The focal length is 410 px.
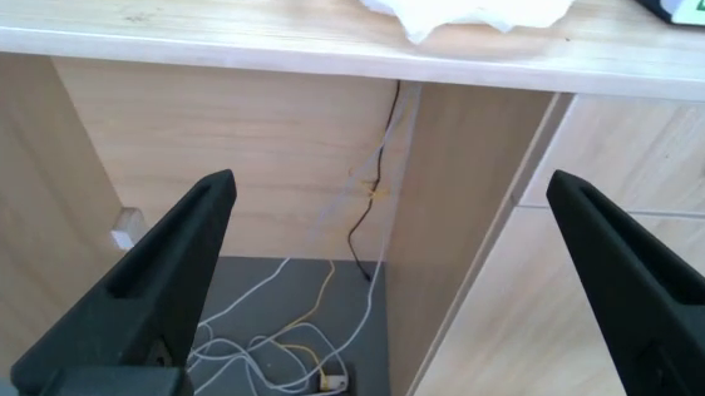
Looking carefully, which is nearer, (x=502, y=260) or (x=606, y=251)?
(x=606, y=251)

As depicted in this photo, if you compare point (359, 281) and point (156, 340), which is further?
point (359, 281)

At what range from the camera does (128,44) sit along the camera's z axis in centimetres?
29.9

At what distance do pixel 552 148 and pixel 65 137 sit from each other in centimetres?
95.6

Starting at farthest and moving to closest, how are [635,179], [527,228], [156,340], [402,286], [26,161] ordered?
1. [402,286]
2. [26,161]
3. [527,228]
4. [635,179]
5. [156,340]

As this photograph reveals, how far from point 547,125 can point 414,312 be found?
56.2 cm

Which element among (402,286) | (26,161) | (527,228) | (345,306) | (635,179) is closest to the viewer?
(635,179)

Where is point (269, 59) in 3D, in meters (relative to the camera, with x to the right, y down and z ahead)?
(-0.061, -0.101, 0.304)

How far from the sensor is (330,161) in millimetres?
1013

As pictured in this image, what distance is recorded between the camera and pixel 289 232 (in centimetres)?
121.4

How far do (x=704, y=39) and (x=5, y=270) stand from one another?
3.491 ft

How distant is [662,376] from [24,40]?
393mm

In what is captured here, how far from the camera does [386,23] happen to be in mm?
341

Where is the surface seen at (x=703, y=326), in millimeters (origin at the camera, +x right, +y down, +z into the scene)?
(65, 24, 75)

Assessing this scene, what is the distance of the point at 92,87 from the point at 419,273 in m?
0.786

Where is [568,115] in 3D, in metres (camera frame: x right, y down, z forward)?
(0.180, -0.068, 0.338)

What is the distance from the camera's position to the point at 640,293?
87 mm

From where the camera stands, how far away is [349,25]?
0.334m

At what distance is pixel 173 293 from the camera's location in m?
0.089

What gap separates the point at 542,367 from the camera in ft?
2.370

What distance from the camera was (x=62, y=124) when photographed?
0.880 meters

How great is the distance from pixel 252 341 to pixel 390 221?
499 millimetres

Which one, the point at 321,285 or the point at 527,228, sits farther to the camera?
the point at 321,285
